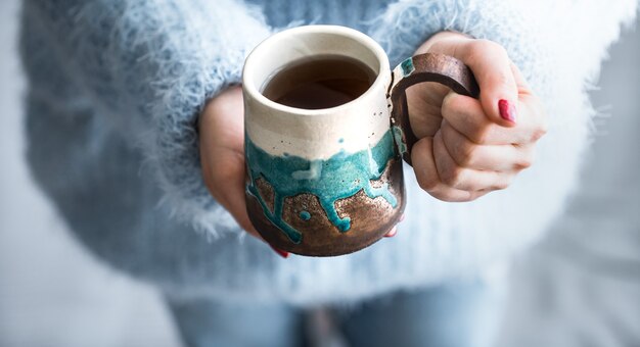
### Not the length, the width: how wide is the ceramic mug located at 332,144 in mm?
88 millimetres

### How far is the ceramic mug located at 332,144 from me, looking through this camera in mm?
556 millimetres

